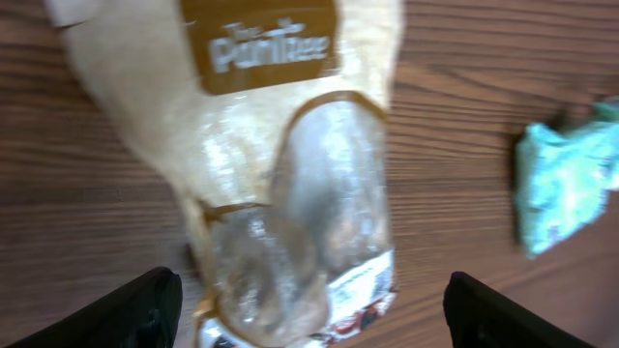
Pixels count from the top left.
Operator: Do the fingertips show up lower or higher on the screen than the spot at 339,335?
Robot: Higher
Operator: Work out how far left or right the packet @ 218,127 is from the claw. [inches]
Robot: Left by 1.6 in
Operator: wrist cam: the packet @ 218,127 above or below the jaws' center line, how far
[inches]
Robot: Up by 1.2 in
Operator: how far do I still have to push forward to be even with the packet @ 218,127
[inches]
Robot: 2.4 in
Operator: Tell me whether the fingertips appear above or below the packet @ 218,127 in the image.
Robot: Below
